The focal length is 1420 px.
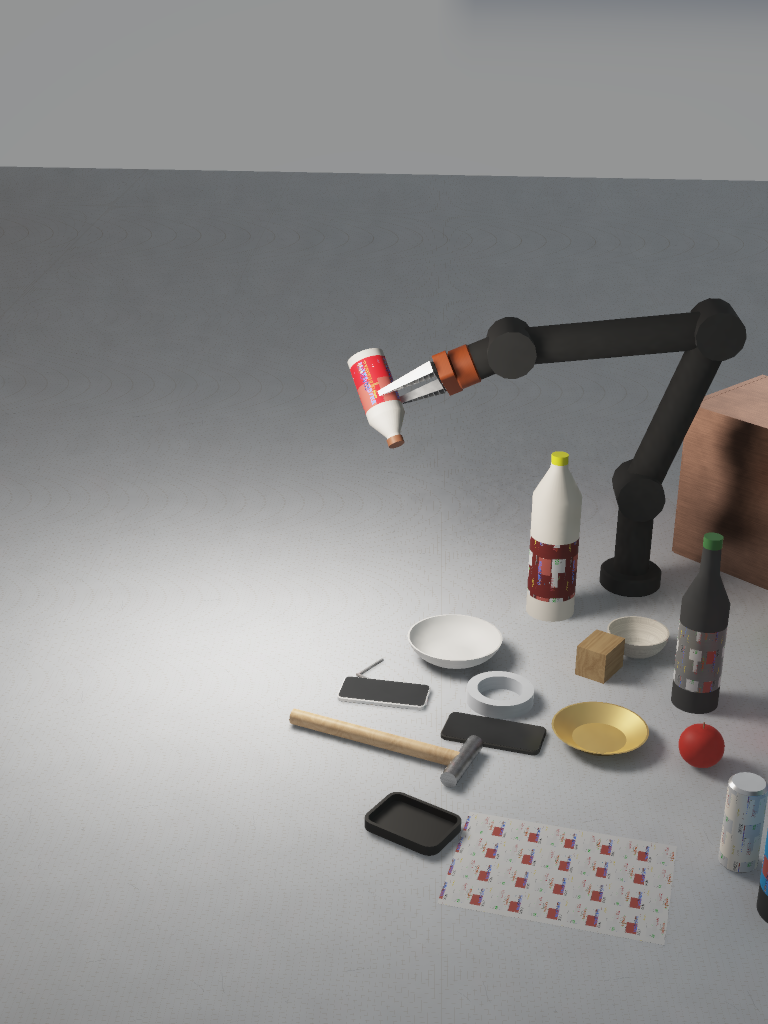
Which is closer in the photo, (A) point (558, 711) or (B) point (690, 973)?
(B) point (690, 973)

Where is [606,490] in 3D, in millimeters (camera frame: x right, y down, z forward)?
(494, -48, 3154)

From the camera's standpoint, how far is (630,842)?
2.002 metres

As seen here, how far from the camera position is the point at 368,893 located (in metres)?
1.896

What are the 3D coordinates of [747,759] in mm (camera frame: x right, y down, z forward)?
(561, 382, 2195)

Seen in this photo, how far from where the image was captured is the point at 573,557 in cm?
255.6

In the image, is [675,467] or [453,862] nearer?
[453,862]

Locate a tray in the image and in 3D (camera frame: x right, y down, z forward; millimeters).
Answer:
(413, 823), at (42, 445, 2032)

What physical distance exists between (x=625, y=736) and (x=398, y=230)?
3.520 meters

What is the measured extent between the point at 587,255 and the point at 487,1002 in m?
3.773

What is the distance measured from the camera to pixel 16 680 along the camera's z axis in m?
2.384

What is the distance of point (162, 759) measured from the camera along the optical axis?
7.141 ft

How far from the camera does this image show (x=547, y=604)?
8.468 ft

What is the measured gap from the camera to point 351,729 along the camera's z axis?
2.217 meters

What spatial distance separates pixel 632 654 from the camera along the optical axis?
2449mm

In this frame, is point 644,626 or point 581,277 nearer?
point 644,626

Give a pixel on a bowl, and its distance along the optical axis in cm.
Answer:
(454, 640), 251.4 cm

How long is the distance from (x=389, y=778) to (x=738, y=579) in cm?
96.0

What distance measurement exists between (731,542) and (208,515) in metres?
1.075
